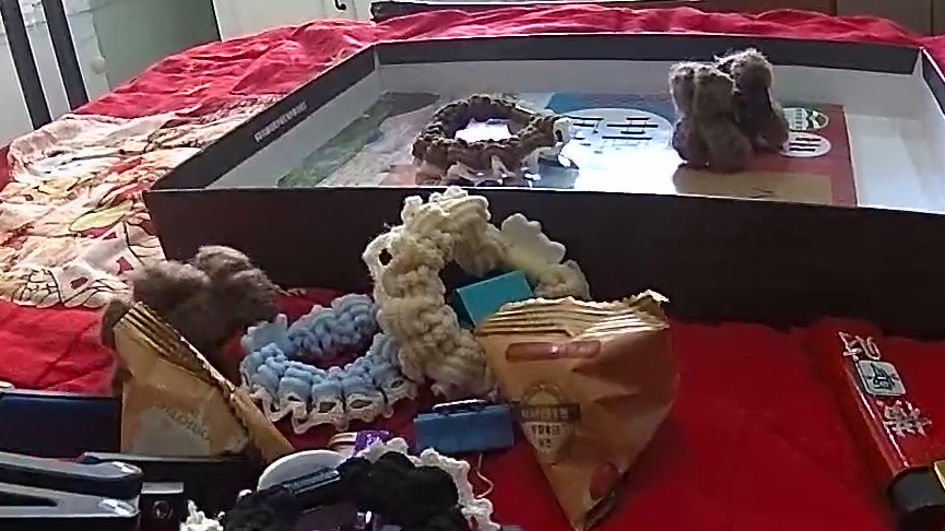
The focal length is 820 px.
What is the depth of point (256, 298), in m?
0.250
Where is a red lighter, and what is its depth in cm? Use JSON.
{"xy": [929, 485], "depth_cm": 16.2}
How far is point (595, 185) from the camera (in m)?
0.334
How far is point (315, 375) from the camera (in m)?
0.231
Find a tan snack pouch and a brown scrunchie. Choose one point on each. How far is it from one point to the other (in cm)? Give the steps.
Tan snack pouch: pixel (582, 372), depth ≈ 18.1 cm
Brown scrunchie: pixel (437, 144), depth ≈ 35.4 cm
Gap in the image plane ≈ 10.2 cm
Depth gap = 35.4 - 18.1 = 17.3 cm
Total distance = √(gap in the image plane² + depth gap²) = √(10.2² + 17.3²) = 20.1 cm
